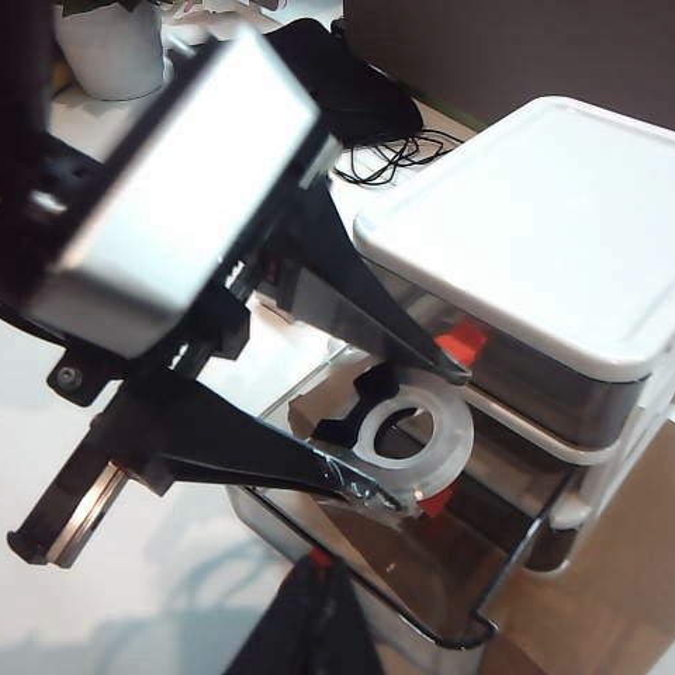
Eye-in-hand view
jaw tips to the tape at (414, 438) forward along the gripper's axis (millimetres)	112
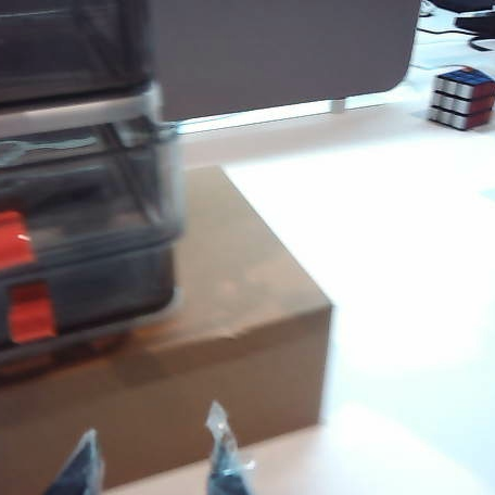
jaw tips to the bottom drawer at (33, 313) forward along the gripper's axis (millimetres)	101
